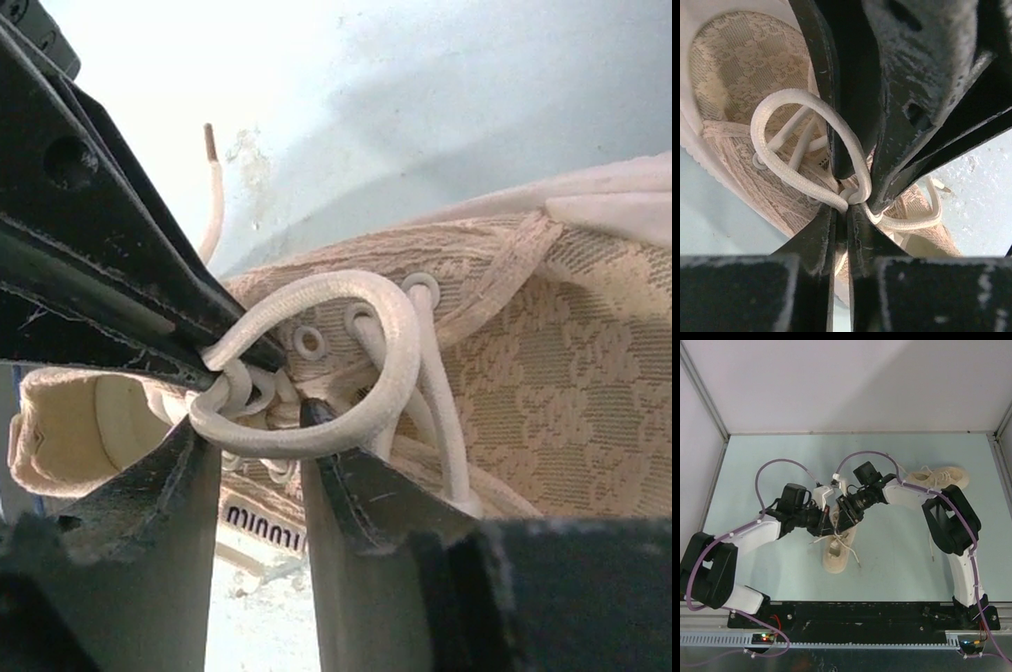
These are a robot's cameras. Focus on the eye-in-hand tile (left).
Tell me the distance between the camera and the shoe at pixel (643, 366). (in centimeters) Roughly is fine. Just the number.
=> 11
lateral offset of the shoe at pixel (643, 366) from the gripper fingers? (in centimeters) Roughly is fine. Just the number. Use signs: + is right.
=> +7
